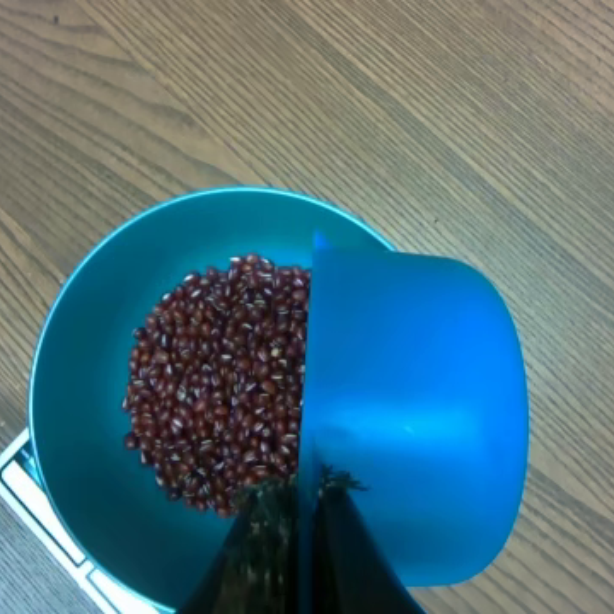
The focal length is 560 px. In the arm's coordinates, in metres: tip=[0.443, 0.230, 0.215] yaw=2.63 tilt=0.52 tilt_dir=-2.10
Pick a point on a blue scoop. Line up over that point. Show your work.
Blue scoop: pixel (415, 384)
Where the gripper would land: (313, 402)
Gap right in the picture ~ 0.016 m
Gap up in the picture ~ 0.022 m
Picture right, in the arm's axes = (cos(yaw), sin(yaw)) = (cos(2.63), sin(2.63)) = (-0.872, 0.490)
Picture up, in the arm's axes = (-sin(yaw), cos(yaw)) = (-0.490, -0.872)
Move = gap right * picture right + gap up * picture up = 0.016 * (-0.872, 0.490) + 0.022 * (-0.490, -0.872) = (-0.025, -0.011) m
Goal = tip + move = (0.443, 0.230) + (-0.025, -0.011) = (0.418, 0.219) m
Length of the move = sqrt((-0.025)**2 + (-0.011)**2) = 0.027 m
Lined up to begin with (within 0.02 m)? 0.027 >= 0.02, so no
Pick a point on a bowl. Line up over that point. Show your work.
Bowl: pixel (150, 539)
Where the gripper would land: (313, 402)
Gap right in the picture ~ -0.070 m
Gap up in the picture ~ -0.053 m
Picture right, in the arm's axes = (cos(yaw), sin(yaw)) = (cos(2.63), sin(2.63)) = (-0.872, 0.490)
Picture up, in the arm's axes = (-sin(yaw), cos(yaw)) = (-0.490, -0.872)
Move = gap right * picture right + gap up * picture up = -0.070 * (-0.872, 0.490) + (-0.053) * (-0.490, -0.872) = (0.087, 0.012) m
Goal = tip + move = (0.443, 0.230) + (0.087, 0.012) = (0.530, 0.242) m
Length of the move = sqrt(0.087**2 + 0.012**2) = 0.088 m
Lined up to begin with (within 0.02 m)? 0.088 >= 0.02, so no
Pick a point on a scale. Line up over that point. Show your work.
Scale: pixel (14, 471)
Where the gripper would land: (313, 402)
Gap right in the picture ~ -0.162 m
Gap up in the picture ~ -0.037 m
Picture right, in the arm's axes = (cos(yaw), sin(yaw)) = (cos(2.63), sin(2.63)) = (-0.872, 0.490)
Picture up, in the arm's axes = (-sin(yaw), cos(yaw)) = (-0.490, -0.872)
Move = gap right * picture right + gap up * picture up = -0.162 * (-0.872, 0.490) + (-0.037) * (-0.490, -0.872) = (0.159, -0.047) m
Goal = tip + move = (0.443, 0.230) + (0.159, -0.047) = (0.602, 0.183) m
Length of the move = sqrt(0.159**2 + (-0.047)**2) = 0.166 m
Lined up to begin with (within 0.02 m)? 0.166 >= 0.02, so no
